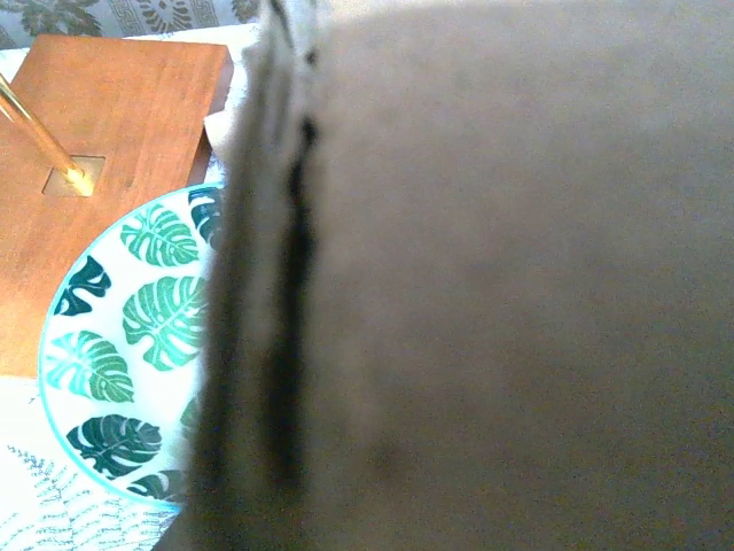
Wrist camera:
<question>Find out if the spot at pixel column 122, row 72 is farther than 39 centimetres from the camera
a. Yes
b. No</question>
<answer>b</answer>
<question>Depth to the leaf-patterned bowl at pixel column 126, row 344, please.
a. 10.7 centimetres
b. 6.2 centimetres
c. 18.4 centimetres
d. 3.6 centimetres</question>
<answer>c</answer>
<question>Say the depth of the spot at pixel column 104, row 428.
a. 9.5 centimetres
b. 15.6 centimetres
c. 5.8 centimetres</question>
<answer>b</answer>
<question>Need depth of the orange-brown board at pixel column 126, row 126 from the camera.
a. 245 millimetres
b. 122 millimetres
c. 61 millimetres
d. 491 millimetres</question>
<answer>a</answer>
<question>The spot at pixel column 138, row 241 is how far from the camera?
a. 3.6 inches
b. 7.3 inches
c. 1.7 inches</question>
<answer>b</answer>
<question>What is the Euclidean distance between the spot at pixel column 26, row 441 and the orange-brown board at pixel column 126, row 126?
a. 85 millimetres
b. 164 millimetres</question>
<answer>b</answer>
